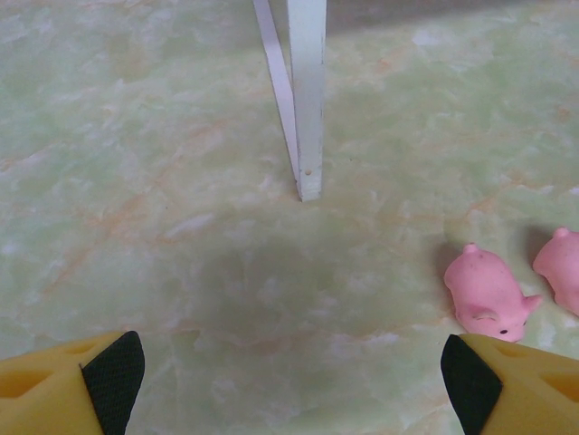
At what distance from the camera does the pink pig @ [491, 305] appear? 6.4 inches.
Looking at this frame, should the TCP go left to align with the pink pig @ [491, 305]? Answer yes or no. No.
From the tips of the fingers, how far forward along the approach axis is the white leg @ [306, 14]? 2.1 inches.
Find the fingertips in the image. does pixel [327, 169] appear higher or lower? Higher.
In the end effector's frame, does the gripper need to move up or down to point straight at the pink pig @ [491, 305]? Down.
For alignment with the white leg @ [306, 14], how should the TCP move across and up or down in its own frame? Right: 0.1 inches and up: 2.9 inches.
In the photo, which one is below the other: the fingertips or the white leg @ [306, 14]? The fingertips.
